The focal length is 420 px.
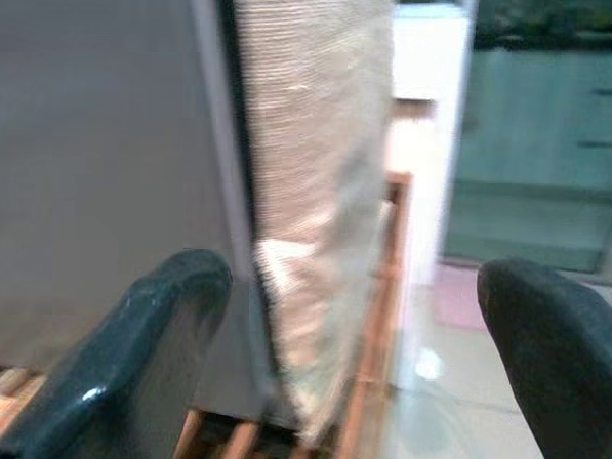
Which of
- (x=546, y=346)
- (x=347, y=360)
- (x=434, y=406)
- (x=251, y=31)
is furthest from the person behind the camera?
(x=434, y=406)

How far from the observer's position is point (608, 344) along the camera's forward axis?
0.196ft

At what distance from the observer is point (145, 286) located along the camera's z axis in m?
0.074

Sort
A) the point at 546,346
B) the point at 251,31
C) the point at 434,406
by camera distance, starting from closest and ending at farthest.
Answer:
the point at 546,346 < the point at 251,31 < the point at 434,406

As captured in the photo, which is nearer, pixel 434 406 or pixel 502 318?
pixel 502 318

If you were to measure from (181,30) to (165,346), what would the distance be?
0.472 ft

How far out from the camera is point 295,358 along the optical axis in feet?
0.786

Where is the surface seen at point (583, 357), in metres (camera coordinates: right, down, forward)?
(0.043, 0.020, 0.062)

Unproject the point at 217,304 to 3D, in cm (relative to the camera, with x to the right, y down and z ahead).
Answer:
(-2.0, 1.7, 9.4)

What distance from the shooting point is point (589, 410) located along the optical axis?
60 millimetres

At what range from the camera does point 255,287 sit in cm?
22.6

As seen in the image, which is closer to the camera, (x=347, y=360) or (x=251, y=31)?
(x=251, y=31)

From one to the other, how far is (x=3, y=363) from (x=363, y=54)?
38.9 cm

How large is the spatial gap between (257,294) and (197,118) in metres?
0.098

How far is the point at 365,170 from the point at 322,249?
0.095 meters

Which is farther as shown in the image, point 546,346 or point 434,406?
point 434,406

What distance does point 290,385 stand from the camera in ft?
0.816

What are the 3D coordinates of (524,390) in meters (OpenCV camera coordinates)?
(0.042, 0.031, 0.078)

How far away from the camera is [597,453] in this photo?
59mm

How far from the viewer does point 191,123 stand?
0.187m

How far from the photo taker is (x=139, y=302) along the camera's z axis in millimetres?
68

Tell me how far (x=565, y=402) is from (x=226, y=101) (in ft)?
0.524
